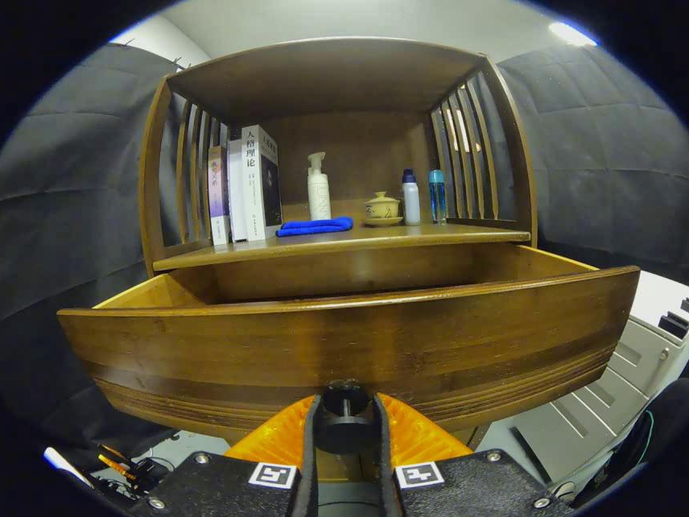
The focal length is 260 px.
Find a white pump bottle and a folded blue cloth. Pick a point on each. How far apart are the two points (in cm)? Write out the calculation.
White pump bottle: pixel (318, 188), depth ≈ 50.0 cm
Folded blue cloth: pixel (315, 226), depth ≈ 48.3 cm
Gap in the image plane ≈ 9.8 cm
Depth gap = 50.0 - 48.3 = 1.7 cm
Total distance = sqrt(gap in the image plane^2 + depth gap^2) = sqrt(9.8^2 + 1.7^2) = 9.9 cm
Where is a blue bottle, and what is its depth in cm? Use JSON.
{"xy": [438, 196], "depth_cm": 52.8}
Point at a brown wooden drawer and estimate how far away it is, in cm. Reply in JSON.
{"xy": [348, 333], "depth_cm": 14.2}
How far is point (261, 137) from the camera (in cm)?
41.4
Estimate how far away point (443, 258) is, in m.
0.427
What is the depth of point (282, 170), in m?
0.577
